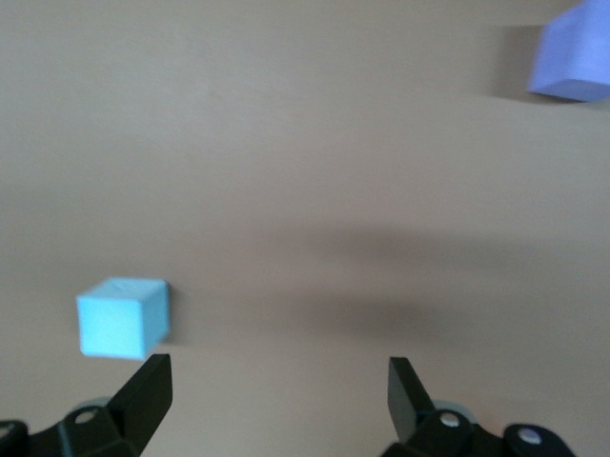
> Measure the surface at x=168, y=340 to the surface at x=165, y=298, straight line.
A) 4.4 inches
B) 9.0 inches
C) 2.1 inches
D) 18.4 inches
C
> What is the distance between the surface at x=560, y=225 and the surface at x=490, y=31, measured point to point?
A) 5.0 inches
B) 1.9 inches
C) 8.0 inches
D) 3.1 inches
C
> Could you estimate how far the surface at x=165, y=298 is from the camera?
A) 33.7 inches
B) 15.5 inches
B
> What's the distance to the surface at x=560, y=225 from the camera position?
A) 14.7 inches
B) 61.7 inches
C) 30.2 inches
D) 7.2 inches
A
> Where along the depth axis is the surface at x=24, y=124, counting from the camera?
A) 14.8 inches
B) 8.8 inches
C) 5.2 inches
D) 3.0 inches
A
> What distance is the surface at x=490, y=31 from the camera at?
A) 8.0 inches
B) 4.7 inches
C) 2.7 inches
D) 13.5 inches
D
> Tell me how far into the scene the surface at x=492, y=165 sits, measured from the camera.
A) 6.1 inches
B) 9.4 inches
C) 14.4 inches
C
